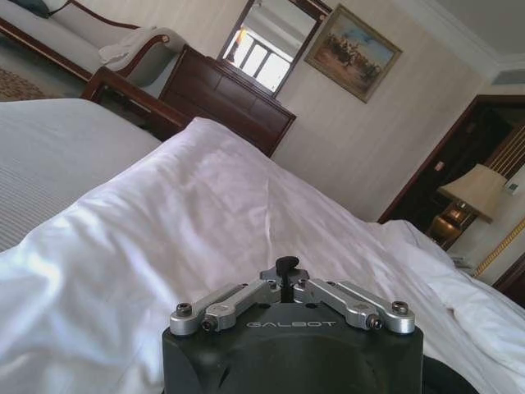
From the viewpoint of this photo, the white duvet located at (203,215) is 2.0 feet away.
The span of the framed painting located at (349,51) from edge to edge is 2.6 feet.
By my estimate, the framed painting located at (349,51) is 10.7 feet from the camera.
